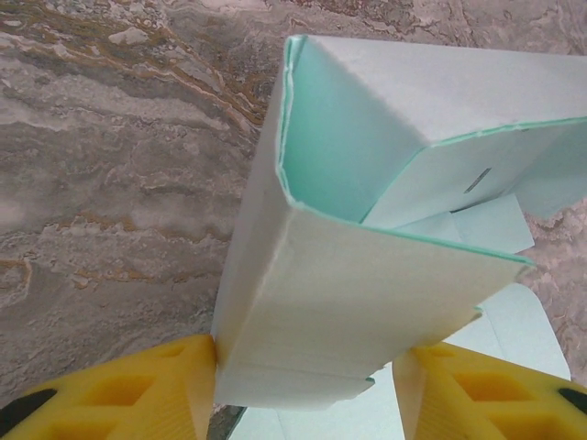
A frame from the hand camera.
Operator: I'd like the distance from the camera to pixel 252,118.
Robot: It's about 17.6cm away.
Operator: Compared with pixel 273,423, is pixel 327,369 closer to the camera? Write 1 for yes and 0 for no.
Robot: 1
Operator: Give me the depth of pixel 114,293.
Robot: Somewhere near 12.8cm.
Operator: Could you estimate how far pixel 418,274 is from the camera?
Robot: Depth: 6.2cm.
Operator: Tell me the distance from the viewpoint to pixel 191,144.
Robot: Roughly 15.8cm from the viewpoint.
